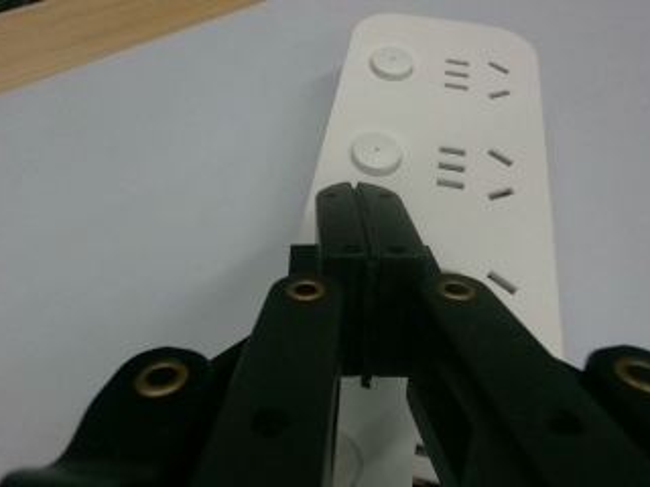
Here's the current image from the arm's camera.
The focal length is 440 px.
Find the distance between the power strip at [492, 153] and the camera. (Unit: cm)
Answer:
13 cm
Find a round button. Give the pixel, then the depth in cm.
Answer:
[376, 155], 13 cm
